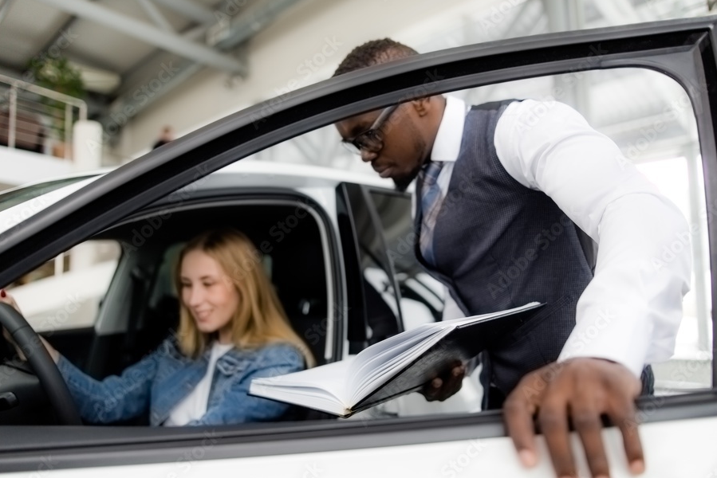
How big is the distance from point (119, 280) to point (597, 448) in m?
1.67

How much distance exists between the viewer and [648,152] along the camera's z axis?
342 cm

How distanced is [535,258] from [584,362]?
56 centimetres

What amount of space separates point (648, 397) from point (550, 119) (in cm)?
50

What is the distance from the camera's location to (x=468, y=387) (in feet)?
5.65

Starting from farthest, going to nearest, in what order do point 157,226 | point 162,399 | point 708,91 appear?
point 157,226, point 162,399, point 708,91

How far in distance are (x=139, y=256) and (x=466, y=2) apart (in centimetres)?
316

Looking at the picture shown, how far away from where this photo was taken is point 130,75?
801 cm

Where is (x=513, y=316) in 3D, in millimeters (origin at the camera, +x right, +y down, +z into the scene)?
(219, 110, 730)

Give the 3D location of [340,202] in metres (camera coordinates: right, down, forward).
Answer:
(-0.06, -0.11, 1.60)

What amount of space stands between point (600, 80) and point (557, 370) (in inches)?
148

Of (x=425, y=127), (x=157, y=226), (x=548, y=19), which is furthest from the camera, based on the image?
(x=548, y=19)

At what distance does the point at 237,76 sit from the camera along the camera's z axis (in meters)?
6.40

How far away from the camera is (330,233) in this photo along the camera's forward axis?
5.16ft

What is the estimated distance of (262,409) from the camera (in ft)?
3.76

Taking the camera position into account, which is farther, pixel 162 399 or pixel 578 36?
pixel 162 399

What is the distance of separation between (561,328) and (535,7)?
320cm

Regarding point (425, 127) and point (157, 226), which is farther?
point (157, 226)

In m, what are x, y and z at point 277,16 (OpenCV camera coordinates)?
(-0.87, -2.38, 5.44)

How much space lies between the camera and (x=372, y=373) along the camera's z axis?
24.3 inches

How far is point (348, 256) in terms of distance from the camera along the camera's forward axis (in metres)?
1.59

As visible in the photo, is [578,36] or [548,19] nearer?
[578,36]

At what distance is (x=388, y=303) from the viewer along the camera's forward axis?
167cm
